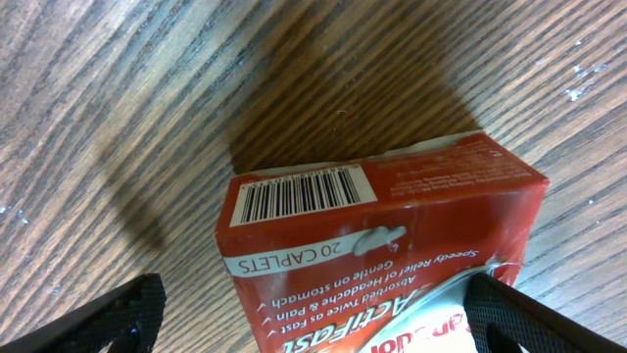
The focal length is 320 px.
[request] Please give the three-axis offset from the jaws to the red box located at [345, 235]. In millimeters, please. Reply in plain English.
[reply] My fingers reach the red box located at [345, 235] once I move 7 mm to the right, 32 mm up and 17 mm back.
